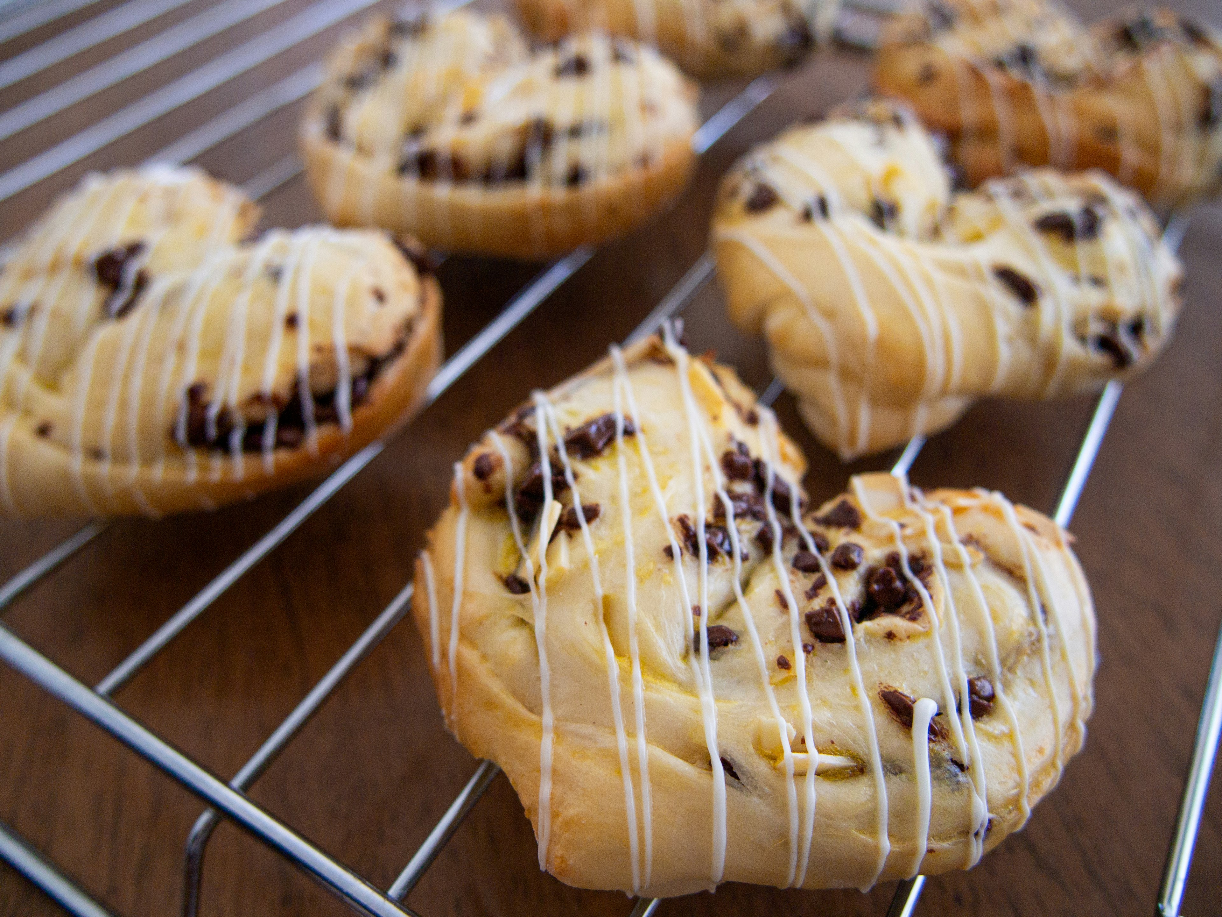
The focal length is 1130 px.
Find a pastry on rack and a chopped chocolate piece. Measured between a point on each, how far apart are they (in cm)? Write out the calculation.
Pastry on rack: pixel (746, 643), depth ≈ 15.4 cm
Chopped chocolate piece: pixel (595, 435), depth ≈ 16.8 cm
Gap in the image plane ≈ 3.5 cm
Depth gap = 16.8 - 15.4 = 1.4 cm
Total distance = √(gap in the image plane² + depth gap²) = √(3.5² + 1.4²) = 3.8 cm
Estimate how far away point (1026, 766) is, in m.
0.149
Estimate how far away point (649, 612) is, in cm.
15.4
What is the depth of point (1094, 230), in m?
0.205
